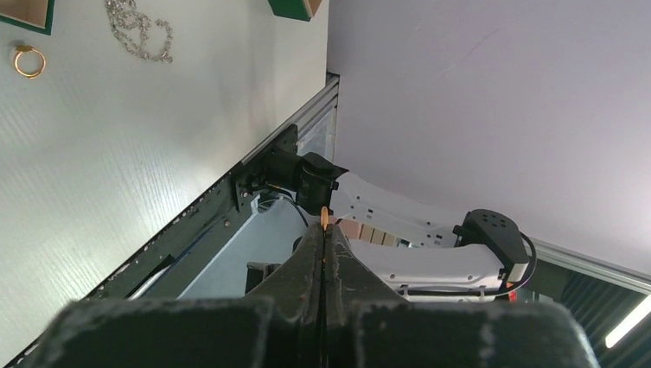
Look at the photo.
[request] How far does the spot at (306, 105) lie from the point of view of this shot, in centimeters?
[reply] 75.2 cm
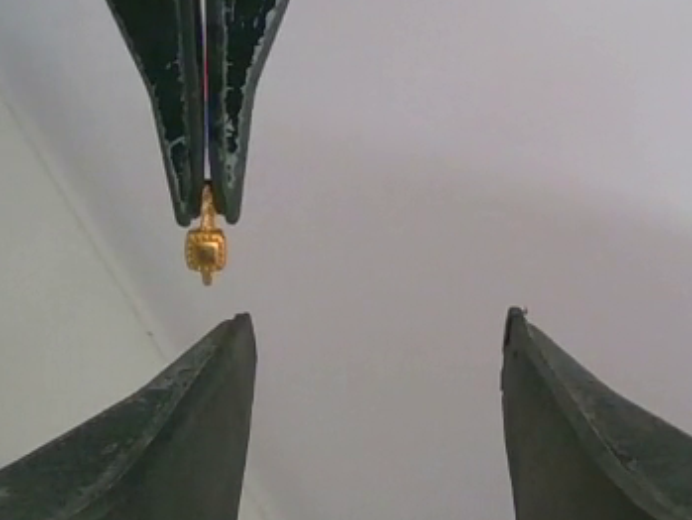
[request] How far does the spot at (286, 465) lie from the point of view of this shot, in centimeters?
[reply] 75.1 cm
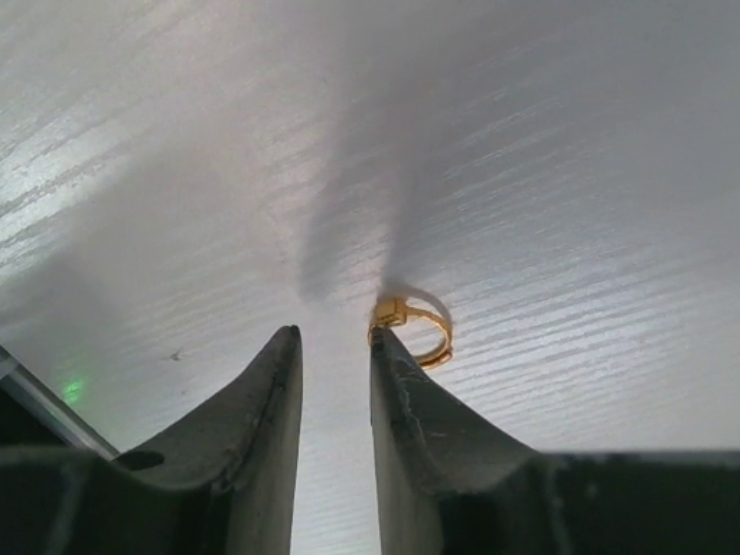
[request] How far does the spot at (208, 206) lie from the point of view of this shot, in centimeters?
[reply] 14.7 cm
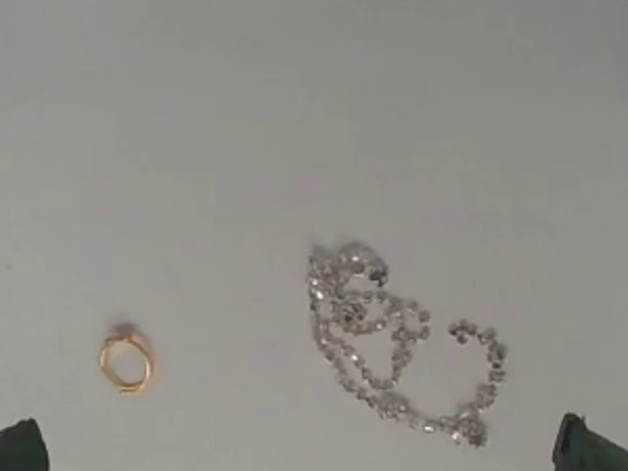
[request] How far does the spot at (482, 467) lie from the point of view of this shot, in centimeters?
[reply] 30.5 cm
